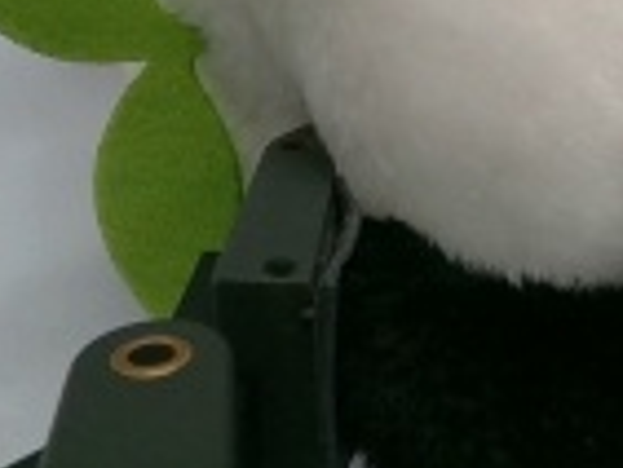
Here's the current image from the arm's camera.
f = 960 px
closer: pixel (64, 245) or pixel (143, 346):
Pixel (143, 346).
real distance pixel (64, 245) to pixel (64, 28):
6cm.
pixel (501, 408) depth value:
9cm.
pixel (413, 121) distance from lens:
8cm.
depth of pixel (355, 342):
9cm.
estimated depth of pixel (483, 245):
9cm.
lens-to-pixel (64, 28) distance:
10cm.
